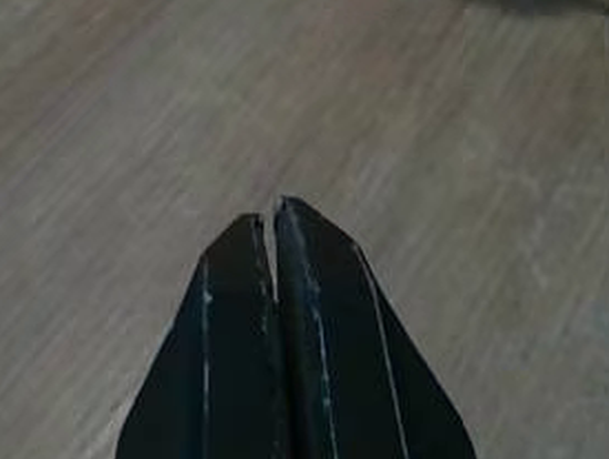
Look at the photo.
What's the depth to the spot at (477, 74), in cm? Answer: 21.3 centimetres
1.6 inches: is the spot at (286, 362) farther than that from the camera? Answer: yes
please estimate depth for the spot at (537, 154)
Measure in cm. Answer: 20.3 centimetres
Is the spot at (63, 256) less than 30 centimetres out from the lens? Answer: yes
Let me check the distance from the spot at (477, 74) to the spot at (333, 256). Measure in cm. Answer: 13.2 centimetres
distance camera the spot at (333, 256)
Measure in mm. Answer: 93 millimetres
